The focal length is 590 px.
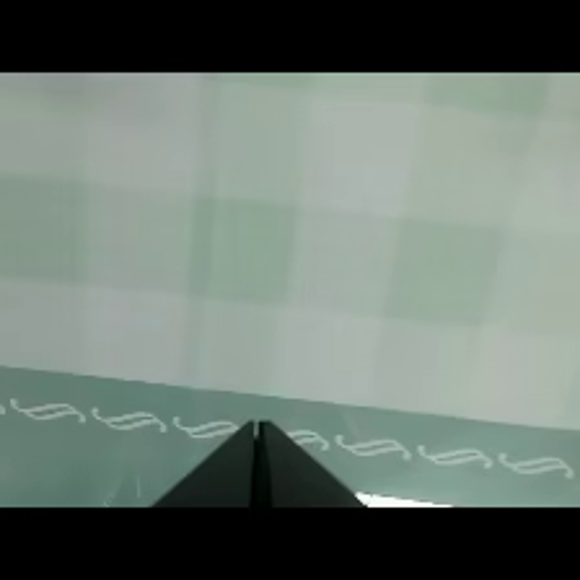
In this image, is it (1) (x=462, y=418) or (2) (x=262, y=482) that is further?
(1) (x=462, y=418)

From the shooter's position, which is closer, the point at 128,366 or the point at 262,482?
the point at 262,482

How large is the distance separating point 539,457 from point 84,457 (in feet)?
0.685

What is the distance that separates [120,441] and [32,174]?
12.4 centimetres

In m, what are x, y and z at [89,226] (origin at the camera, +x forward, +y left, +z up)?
(0.241, 0.066, 0.039)

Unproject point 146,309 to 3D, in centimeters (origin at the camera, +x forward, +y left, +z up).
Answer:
(25.1, 4.5, 0.5)

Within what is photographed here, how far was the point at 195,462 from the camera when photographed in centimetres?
27.7

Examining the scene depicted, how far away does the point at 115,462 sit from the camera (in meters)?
0.280

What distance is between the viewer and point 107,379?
0.869 feet

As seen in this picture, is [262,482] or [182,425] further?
[182,425]

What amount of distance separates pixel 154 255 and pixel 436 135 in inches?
4.69

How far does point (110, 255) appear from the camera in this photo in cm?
24.5

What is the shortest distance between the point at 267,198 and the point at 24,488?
0.183 metres

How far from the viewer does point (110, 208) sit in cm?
23.8

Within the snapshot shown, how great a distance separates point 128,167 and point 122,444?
126mm

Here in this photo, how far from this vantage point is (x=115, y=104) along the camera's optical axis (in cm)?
22.4

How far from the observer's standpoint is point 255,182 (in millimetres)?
232

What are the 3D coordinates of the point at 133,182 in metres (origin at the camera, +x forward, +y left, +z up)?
(0.234, 0.047, 0.055)

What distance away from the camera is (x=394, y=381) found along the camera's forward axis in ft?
0.840

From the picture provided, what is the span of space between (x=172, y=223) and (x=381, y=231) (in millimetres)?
84

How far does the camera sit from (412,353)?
251 mm
